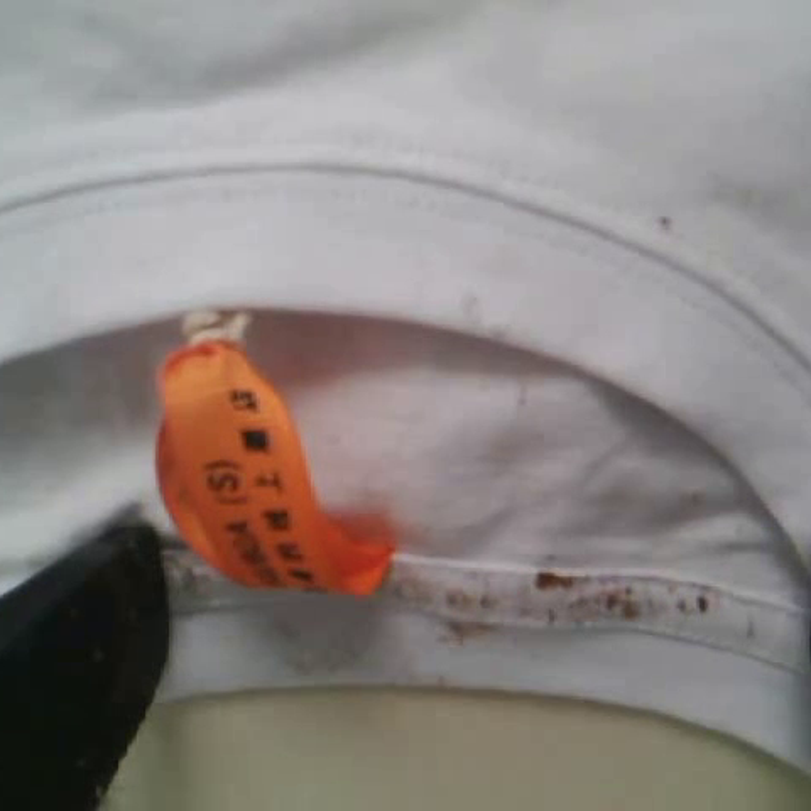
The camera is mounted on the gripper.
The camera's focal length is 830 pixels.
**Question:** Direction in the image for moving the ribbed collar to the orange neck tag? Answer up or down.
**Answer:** down

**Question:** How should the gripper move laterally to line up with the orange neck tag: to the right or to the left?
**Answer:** left

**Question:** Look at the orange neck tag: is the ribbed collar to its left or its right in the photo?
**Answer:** right

